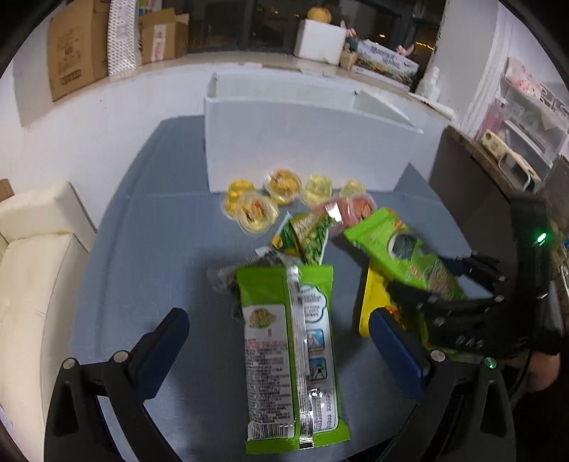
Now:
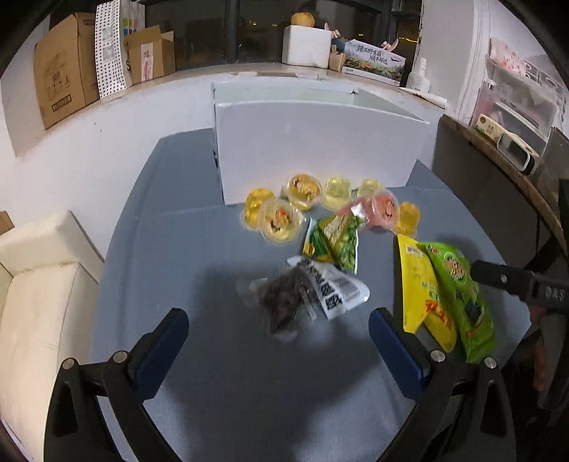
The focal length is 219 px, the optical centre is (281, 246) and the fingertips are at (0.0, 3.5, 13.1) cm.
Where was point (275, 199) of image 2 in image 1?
[254, 191]
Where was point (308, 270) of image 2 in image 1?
[274, 261]
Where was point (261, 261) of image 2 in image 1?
[234, 248]
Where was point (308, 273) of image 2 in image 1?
[272, 264]
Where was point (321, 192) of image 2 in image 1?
[301, 189]
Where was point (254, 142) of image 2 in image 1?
[241, 136]
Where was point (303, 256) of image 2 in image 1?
[271, 248]
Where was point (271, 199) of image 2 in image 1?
[250, 191]
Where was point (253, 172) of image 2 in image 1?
[238, 165]
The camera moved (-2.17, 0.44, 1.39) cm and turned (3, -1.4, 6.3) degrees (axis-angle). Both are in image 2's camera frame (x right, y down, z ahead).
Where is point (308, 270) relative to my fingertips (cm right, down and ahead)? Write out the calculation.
Match in image 1: (274, 261)
Lens distortion: small
Without the rotation = (274, 261) rotated by (-3, 1.4, -6.3) degrees = (282, 273)
Shift in x = 282 - 308 = -26 px
Pixels from centre = 282 - 281 = 1 px
Depth = (focal length · move right - pixels from centre · move ahead) / shift = (219 · (-2.17) - 1 · 1.39) / (-26) = (-475.23 - 1.39) / (-26) = -476.62 / (-26) = 18.3 cm
Right of the camera = (x - centre x) · depth / focal length = (308 - 281) · 18.3 / 219 = 2.3 cm
Down from the camera = (y - centre y) · depth / focal length = (270 - 246) · 18.3 / 219 = 2.0 cm
Offset = (right, down, depth) - fingertips = (2.3, 2.0, 18.3) - (0.0, 3.5, 13.1) = (2.3, -1.5, 5.2) cm
Would closing now pinch that exact spot? no
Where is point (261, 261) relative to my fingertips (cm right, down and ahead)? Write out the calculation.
Match in image 1: (234, 248)
Lens distortion: small
Without the rotation = (234, 248) rotated by (-3, 1.4, -6.3) degrees = (241, 264)
Shift in x = 241 - 261 = -20 px
Pixels from centre = 241 - 281 = -40 px
Depth = (focal length · move right - pixels from centre · move ahead) / shift = (219 · (-2.17) - (-40) · 1.39) / (-20) = (-475.23 - (-55.6)) / (-20) = -419.63 / (-20) = 21.0 cm
Right of the camera = (x - centre x) · depth / focal length = (261 - 281) · 21.0 / 219 = -1.9 cm
Down from the camera = (y - centre y) · depth / focal length = (261 - 246) · 21.0 / 219 = 1.4 cm
Offset = (right, down, depth) - fingertips = (-1.9, 1.4, 21.0) - (0.0, 3.5, 13.1) = (-1.9, -2.1, 7.9) cm
Would closing now pinch that exact spot? no
